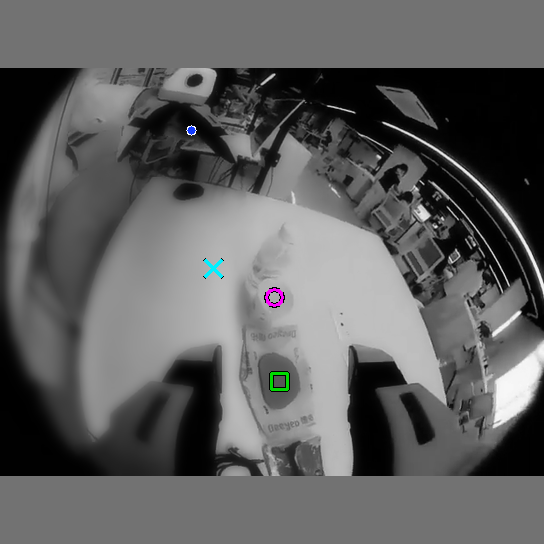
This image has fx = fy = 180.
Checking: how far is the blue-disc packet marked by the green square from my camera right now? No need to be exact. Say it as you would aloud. two hundred seventy-one millimetres
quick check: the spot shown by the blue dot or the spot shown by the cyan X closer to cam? the spot shown by the blue dot
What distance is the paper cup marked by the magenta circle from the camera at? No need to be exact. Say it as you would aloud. three hundred two millimetres
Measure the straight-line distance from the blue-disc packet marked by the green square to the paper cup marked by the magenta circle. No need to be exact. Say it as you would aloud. one hundred fifty-three millimetres
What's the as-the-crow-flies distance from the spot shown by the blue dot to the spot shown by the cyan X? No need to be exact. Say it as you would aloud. two hundred eighty-three millimetres
